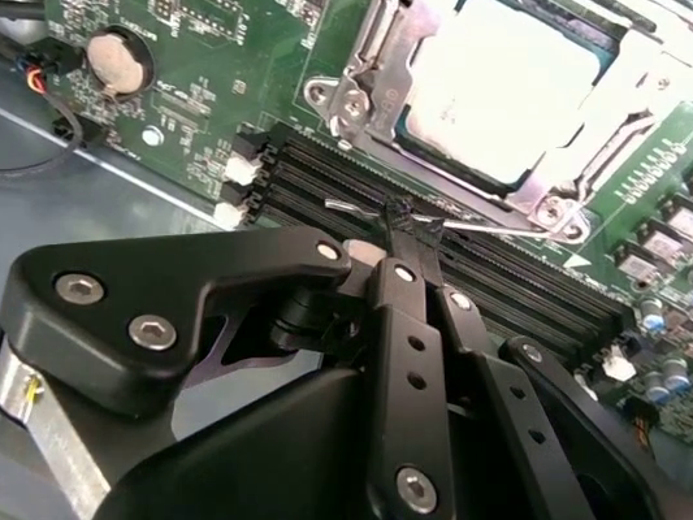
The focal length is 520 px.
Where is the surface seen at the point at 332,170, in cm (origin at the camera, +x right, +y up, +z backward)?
(-0.5, 3.1, -17.9)

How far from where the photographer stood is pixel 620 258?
0.538 ft

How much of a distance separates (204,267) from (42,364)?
0.03m

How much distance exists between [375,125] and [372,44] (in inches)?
0.91

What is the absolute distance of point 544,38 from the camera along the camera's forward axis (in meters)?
0.13

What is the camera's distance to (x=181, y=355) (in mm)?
71

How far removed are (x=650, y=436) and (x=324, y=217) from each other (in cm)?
16.5

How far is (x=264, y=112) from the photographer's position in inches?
6.89

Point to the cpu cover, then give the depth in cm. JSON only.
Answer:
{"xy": [389, 61], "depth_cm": 14.6}

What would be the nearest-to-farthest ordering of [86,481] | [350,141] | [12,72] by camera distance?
[86,481]
[350,141]
[12,72]

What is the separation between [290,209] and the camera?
0.636ft

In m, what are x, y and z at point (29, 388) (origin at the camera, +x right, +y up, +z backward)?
(-0.044, -0.018, -0.071)

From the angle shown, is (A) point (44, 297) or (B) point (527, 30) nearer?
(A) point (44, 297)

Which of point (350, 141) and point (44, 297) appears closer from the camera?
point (44, 297)

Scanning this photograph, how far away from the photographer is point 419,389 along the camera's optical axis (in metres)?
0.08

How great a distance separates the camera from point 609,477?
0.09 meters

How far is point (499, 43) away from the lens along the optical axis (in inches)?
5.27

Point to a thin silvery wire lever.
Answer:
[485,229]

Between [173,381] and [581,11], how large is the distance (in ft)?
0.42
